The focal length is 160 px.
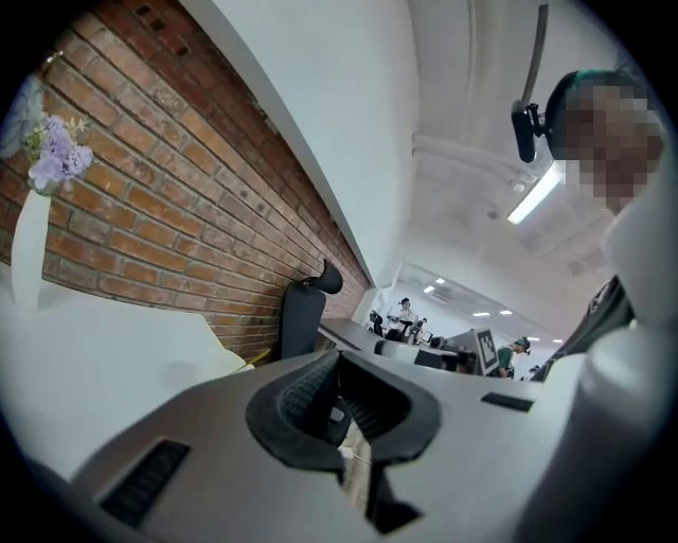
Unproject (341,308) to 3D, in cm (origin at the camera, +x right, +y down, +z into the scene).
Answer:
(2.7, 47.1, 197.7)

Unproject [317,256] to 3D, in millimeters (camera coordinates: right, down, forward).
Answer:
(-145, -95, 1037)

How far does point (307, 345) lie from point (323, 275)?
50.3 cm

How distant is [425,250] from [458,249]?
658 millimetres

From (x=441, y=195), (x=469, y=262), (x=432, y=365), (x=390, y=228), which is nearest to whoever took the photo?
(x=432, y=365)

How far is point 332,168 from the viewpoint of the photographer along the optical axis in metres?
0.589

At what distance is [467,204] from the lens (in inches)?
81.55

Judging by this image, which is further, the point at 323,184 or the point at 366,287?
the point at 366,287

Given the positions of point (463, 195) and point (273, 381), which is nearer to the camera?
point (273, 381)

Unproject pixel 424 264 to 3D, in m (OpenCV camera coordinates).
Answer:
(1.580, -0.113, 2.780)

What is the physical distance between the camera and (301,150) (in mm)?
478

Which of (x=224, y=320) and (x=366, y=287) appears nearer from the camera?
(x=224, y=320)

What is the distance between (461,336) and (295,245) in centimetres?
77.1

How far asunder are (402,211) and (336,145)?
6.289 ft

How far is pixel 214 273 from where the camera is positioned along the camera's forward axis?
483 millimetres

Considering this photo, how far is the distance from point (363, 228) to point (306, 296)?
63.7cm

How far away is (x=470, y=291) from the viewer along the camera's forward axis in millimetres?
2447

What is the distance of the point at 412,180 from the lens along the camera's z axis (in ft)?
6.825

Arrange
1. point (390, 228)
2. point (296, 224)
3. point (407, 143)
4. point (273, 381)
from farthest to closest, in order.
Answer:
point (390, 228)
point (407, 143)
point (296, 224)
point (273, 381)

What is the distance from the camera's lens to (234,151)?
373mm

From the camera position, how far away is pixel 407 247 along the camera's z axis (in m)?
2.955

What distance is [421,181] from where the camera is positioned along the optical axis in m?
2.229

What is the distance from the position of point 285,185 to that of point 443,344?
28.43 inches
